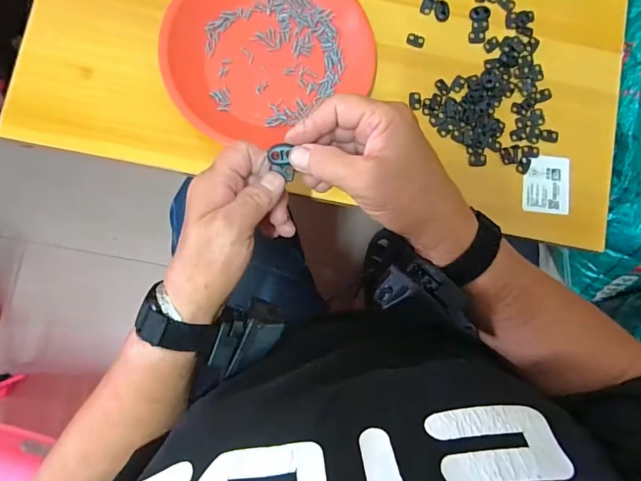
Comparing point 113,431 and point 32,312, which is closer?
point 113,431

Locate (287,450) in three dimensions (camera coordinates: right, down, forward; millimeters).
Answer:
(-16, 106, 204)

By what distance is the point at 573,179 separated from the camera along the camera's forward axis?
411 millimetres

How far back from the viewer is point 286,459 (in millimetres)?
200

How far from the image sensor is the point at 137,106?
15.63 inches

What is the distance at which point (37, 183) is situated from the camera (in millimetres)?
838

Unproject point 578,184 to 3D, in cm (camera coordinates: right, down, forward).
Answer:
(26.0, -5.7, 40.8)

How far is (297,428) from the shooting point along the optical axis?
21.5 centimetres

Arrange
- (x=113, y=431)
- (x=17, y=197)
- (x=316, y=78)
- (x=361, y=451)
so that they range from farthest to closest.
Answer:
1. (x=17, y=197)
2. (x=316, y=78)
3. (x=113, y=431)
4. (x=361, y=451)

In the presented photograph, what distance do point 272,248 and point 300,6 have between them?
0.831ft

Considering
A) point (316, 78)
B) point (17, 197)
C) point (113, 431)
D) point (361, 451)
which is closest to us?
point (361, 451)

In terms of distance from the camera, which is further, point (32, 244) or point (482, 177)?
point (32, 244)

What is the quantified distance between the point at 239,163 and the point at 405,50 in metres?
0.243

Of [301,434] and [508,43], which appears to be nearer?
[301,434]

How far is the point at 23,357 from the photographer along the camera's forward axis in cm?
82.2

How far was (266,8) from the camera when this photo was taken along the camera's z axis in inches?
15.76

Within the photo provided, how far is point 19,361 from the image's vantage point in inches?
32.18

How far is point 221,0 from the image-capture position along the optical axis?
0.390m

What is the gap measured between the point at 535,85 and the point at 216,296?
383 millimetres

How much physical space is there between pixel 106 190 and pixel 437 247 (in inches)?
32.34

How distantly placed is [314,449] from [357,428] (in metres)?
0.024

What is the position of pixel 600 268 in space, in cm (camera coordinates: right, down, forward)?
(55.1, 5.6, 79.6)

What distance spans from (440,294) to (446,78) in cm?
25.2
